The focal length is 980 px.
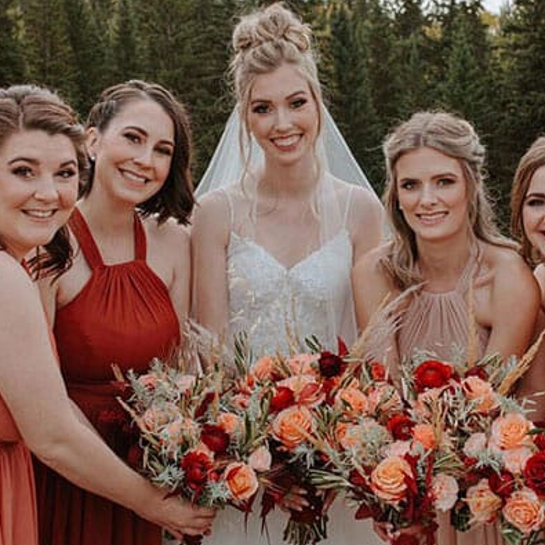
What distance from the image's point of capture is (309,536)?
441 cm

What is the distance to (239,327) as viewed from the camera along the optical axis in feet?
17.6

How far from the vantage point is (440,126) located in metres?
4.87

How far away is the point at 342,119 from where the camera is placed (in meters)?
65.6

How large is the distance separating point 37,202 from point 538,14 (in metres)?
58.8

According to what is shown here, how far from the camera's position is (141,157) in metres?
4.84

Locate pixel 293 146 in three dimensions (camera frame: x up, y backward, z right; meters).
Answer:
(0.69, -5.36, 0.11)

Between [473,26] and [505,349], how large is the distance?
237 ft

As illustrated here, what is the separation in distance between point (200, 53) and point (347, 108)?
1041 centimetres

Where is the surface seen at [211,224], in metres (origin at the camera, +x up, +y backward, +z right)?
(0.27, -5.43, -0.33)

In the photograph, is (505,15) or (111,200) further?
(505,15)

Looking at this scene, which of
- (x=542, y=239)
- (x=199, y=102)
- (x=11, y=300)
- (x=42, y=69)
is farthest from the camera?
(x=42, y=69)

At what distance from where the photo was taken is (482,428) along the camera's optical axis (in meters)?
3.88

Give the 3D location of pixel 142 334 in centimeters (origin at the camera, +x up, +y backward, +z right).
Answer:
(-30, -476, -62)

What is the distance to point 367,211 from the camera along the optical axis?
18.3ft

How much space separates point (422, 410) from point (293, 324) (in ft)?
4.74

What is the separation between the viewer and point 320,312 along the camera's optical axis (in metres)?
5.38

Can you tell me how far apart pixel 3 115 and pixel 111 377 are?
57.5 inches

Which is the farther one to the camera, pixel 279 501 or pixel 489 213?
pixel 489 213

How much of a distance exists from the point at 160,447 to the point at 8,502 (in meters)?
0.61

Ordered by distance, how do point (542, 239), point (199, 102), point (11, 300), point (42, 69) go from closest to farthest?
point (11, 300) → point (542, 239) → point (199, 102) → point (42, 69)

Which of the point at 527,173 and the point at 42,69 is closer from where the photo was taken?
the point at 527,173

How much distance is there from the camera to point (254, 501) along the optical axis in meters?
4.79
